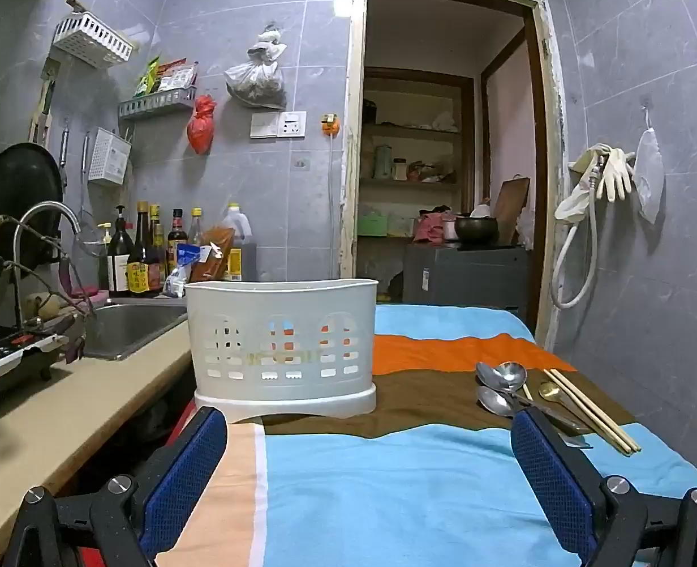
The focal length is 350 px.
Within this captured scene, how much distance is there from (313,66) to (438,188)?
1566 millimetres

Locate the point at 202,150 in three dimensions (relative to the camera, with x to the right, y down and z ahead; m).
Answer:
(-0.455, -0.419, 0.960)

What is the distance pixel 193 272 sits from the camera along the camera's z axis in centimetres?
91.2

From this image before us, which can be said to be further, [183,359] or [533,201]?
[533,201]

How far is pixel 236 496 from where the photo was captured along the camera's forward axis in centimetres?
19.3

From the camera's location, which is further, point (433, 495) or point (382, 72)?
point (382, 72)

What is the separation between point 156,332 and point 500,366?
0.555 metres

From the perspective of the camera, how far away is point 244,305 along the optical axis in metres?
0.294

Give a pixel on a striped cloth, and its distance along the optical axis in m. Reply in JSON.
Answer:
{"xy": [391, 507], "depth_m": 0.185}

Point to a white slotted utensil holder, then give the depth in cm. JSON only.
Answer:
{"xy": [284, 345], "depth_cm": 30.3}

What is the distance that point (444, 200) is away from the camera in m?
2.351

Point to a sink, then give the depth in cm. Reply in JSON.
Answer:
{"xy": [130, 326], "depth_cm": 78.7}

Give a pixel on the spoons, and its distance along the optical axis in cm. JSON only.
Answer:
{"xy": [501, 377], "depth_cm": 38.1}

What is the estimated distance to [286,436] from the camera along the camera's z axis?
27.8 cm

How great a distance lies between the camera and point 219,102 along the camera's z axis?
0.977 meters

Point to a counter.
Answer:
(51, 428)

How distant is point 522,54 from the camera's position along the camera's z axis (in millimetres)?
1396

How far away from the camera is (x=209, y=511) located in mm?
175

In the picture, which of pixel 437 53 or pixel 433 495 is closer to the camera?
pixel 433 495

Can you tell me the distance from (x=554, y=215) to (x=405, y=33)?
176.7 centimetres

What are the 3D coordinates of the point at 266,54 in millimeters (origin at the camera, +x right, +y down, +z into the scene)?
(-258, -708, 878)

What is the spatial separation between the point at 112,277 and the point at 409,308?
2.691ft
